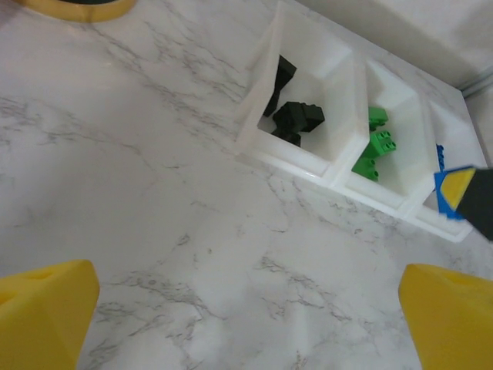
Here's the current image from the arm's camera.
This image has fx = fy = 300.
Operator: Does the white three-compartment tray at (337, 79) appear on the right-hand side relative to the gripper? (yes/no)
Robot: yes
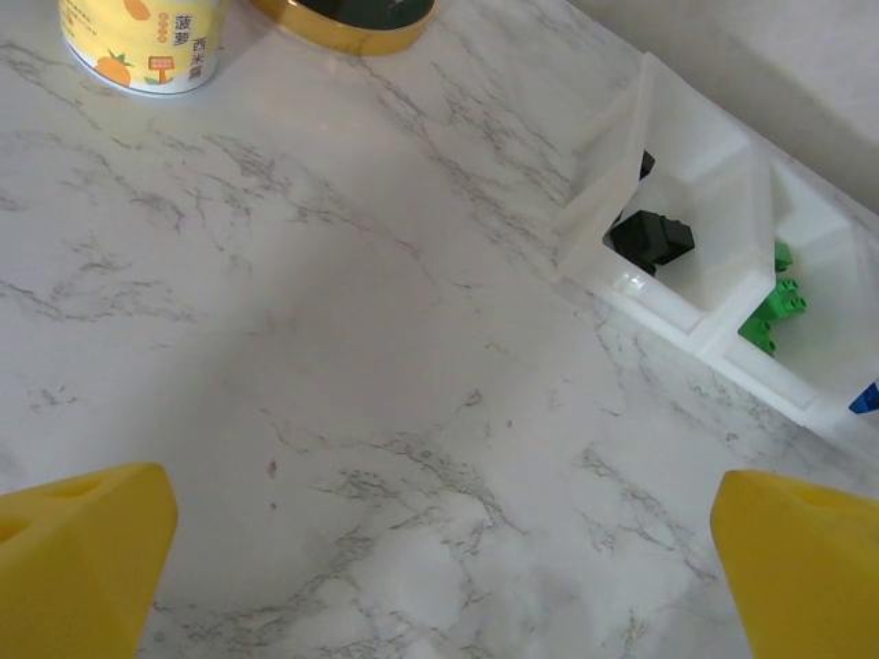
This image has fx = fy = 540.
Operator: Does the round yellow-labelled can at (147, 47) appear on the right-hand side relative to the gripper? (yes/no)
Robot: no
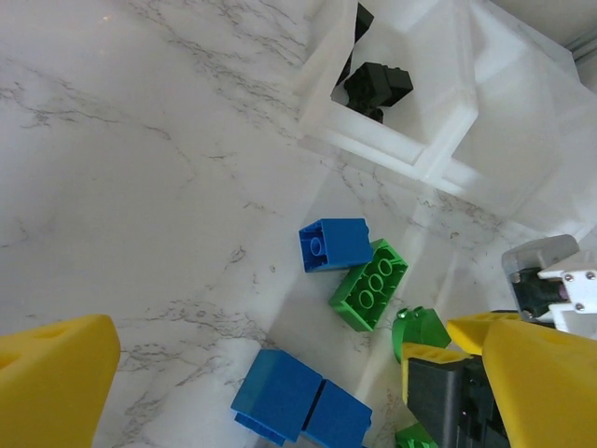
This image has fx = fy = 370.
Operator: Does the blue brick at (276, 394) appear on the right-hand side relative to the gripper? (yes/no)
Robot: no
